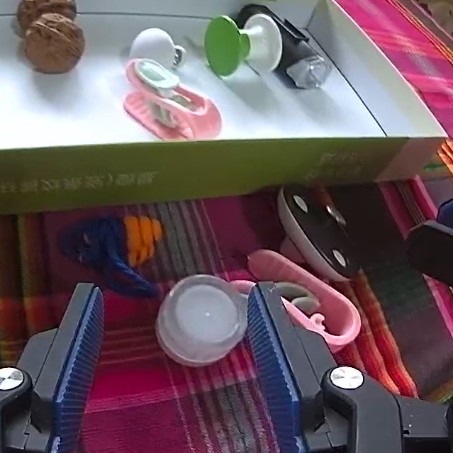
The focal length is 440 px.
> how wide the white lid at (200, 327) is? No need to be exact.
3 cm
